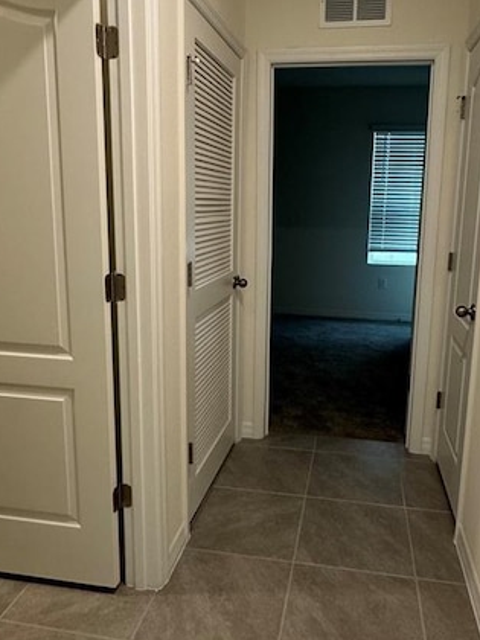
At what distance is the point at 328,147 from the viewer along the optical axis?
573 cm

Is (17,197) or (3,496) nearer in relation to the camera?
(17,197)

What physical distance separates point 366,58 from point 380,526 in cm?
220

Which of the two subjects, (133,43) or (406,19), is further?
(406,19)

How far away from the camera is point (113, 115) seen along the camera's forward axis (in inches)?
61.3

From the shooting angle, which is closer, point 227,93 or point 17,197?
point 17,197

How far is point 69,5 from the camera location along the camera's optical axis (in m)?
1.45

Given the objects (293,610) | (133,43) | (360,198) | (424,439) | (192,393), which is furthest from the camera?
(360,198)

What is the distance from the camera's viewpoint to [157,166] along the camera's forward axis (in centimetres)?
164

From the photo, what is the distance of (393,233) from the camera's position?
5791 millimetres

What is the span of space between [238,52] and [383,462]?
2.22 m

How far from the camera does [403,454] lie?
2867 millimetres

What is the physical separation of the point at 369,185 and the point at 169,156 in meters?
4.44

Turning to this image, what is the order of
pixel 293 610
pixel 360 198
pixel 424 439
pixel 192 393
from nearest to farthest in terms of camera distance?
pixel 293 610 < pixel 192 393 < pixel 424 439 < pixel 360 198

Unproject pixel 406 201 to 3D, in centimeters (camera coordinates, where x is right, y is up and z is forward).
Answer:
(188, 134, 565)

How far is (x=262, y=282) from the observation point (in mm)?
2862

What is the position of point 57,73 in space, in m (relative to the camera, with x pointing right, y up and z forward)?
(-0.52, 0.72, 1.51)

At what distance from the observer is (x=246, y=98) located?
263cm

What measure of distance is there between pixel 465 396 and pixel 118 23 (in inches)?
72.7

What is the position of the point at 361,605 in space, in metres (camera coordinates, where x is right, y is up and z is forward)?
(0.43, -0.97, 1.83)

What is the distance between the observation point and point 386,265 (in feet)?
19.3

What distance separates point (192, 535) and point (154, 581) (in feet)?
1.10

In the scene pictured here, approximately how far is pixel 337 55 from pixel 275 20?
1.20 feet
